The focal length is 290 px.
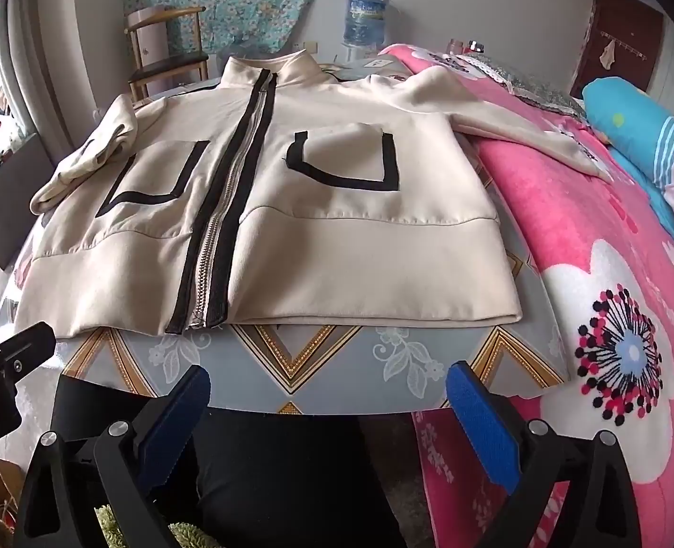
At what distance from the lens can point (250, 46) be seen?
1.357 meters

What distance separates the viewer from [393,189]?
10.79 inches

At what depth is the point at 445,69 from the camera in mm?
382

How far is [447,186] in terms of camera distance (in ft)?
0.860

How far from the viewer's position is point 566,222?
0.250m

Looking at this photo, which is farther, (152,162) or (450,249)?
(152,162)

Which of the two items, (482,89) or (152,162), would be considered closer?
(152,162)

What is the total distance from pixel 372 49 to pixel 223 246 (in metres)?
1.905

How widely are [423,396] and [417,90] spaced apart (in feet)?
1.416

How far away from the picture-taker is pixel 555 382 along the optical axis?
16.4cm

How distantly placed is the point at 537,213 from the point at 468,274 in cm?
16.7

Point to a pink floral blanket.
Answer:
[614, 281]

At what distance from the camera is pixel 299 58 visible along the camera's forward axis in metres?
0.433

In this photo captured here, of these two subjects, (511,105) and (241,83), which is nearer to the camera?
(241,83)

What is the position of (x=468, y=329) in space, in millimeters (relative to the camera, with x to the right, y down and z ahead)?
(95, 39, 193)

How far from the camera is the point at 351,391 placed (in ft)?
0.553

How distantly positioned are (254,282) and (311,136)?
0.217 meters

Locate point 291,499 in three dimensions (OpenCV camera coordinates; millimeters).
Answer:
(-34, 175, 176)

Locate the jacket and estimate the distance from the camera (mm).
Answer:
(353, 238), 224 mm
